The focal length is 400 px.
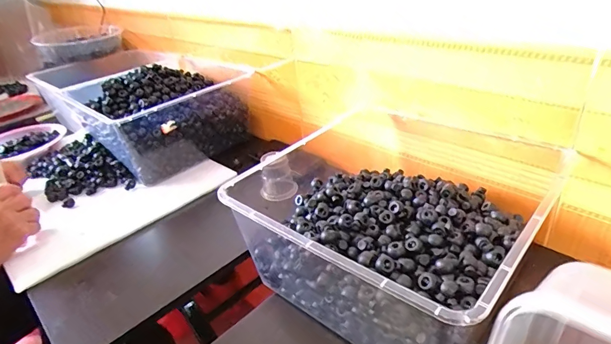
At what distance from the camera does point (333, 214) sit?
478 mm

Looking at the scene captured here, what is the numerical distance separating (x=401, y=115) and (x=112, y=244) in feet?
1.577

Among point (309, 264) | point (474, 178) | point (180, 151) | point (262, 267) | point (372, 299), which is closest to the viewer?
point (372, 299)

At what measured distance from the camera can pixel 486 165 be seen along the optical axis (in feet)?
1.739

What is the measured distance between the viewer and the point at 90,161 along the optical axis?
2.536ft

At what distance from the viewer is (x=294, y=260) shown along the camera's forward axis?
436 millimetres

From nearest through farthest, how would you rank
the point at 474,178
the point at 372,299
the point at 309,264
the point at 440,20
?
1. the point at 372,299
2. the point at 309,264
3. the point at 474,178
4. the point at 440,20

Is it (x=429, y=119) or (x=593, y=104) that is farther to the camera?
(x=429, y=119)

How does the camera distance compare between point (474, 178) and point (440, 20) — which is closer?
point (474, 178)

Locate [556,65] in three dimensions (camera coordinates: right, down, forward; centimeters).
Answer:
(40.9, -17.4, 64.5)

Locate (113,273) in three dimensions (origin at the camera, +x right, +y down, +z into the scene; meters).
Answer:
(-0.274, 0.144, 0.565)

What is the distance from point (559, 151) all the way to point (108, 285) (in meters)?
0.596

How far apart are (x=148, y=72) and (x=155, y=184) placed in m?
0.236

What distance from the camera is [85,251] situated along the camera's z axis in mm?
594

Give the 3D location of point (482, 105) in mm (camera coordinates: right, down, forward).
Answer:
(226, -84, 504)

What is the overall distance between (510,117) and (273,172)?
35.9 centimetres

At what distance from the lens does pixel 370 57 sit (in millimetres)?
646

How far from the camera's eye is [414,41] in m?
0.632

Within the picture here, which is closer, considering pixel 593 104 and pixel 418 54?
pixel 593 104

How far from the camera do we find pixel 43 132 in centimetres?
89.7

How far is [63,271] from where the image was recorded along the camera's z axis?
56.7 cm

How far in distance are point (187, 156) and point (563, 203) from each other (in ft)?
2.010

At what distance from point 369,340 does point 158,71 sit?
26.71 inches
